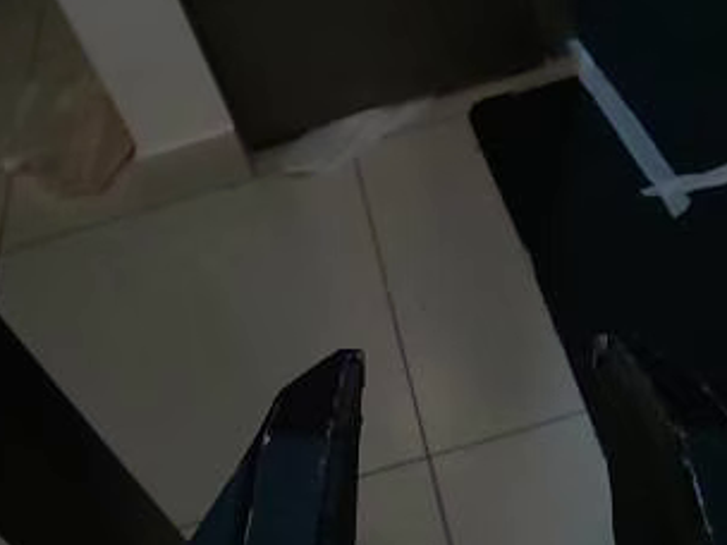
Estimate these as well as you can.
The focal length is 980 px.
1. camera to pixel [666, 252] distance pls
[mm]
1051 millimetres
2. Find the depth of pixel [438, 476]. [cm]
93.9 centimetres
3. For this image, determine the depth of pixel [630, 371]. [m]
0.095 metres
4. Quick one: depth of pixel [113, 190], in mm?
1392 millimetres
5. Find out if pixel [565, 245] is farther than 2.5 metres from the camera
No
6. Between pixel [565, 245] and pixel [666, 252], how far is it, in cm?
11.1 centimetres
